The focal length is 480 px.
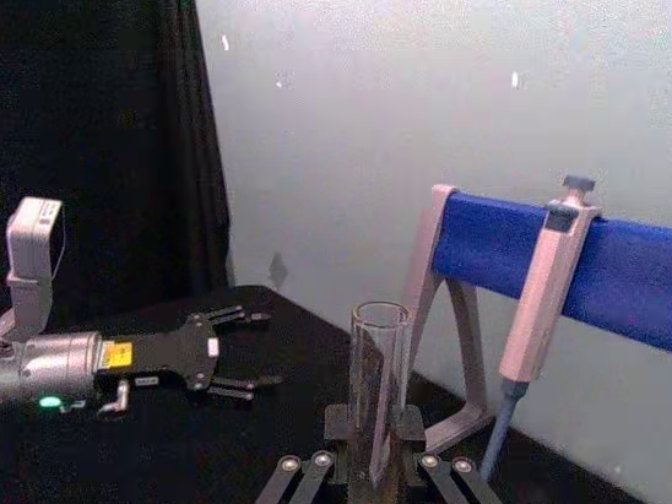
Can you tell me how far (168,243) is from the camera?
1041 millimetres

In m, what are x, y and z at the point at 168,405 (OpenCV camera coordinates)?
(-0.197, 0.181, 0.567)

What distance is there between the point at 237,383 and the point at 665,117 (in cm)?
39.8

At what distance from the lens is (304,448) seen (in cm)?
49.3

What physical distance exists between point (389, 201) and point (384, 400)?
1.685 ft

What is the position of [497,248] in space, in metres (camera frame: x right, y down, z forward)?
(0.123, -0.003, 0.363)

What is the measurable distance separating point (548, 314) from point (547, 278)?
24 millimetres

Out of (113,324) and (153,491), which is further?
(113,324)

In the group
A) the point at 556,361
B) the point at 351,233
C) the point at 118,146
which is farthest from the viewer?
the point at 118,146

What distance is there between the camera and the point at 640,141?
0.376 meters

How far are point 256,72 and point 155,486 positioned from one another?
0.650 metres

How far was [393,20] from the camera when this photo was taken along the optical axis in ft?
1.842

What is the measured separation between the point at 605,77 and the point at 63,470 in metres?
0.604

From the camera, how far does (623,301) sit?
0.939 ft

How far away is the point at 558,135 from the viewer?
430 millimetres

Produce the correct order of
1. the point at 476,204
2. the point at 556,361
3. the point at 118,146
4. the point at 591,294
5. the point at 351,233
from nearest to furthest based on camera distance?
1. the point at 591,294
2. the point at 476,204
3. the point at 556,361
4. the point at 351,233
5. the point at 118,146

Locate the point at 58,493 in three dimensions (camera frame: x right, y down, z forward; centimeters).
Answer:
(-25.2, 22.0, 43.5)

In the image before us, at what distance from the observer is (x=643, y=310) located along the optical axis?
0.277 metres

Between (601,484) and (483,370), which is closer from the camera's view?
(601,484)

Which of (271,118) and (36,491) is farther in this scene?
(271,118)

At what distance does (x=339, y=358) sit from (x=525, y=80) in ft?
1.392

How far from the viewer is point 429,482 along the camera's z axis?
127mm

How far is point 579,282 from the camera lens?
30.8cm
